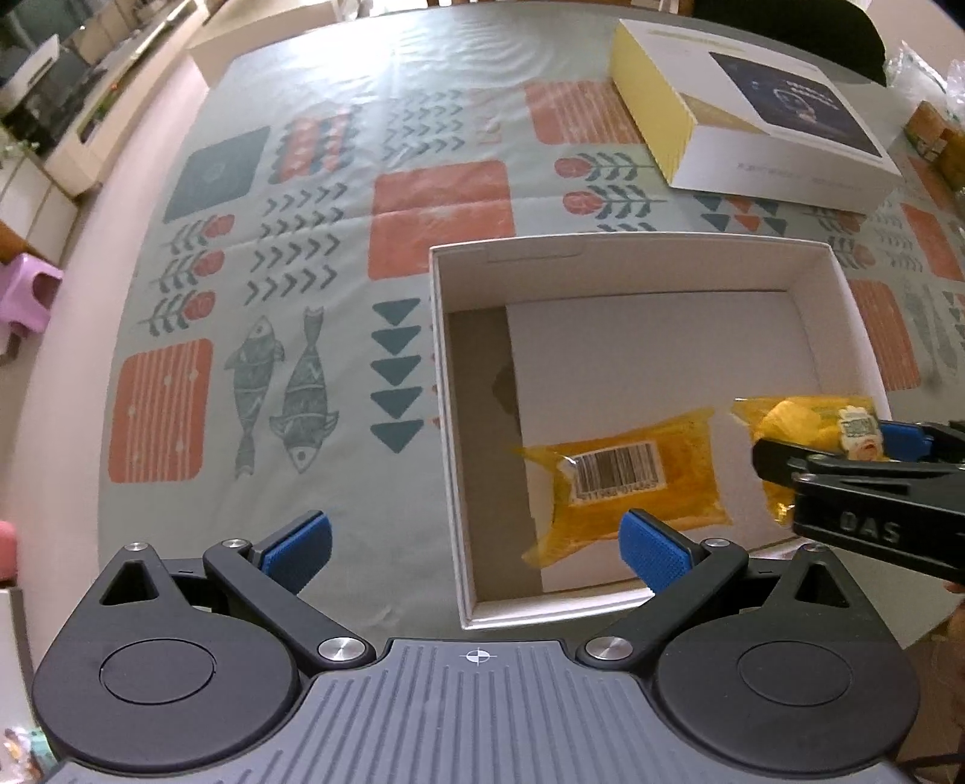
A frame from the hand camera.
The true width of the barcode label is 22 mm.
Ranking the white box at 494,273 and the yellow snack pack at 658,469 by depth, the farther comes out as the white box.
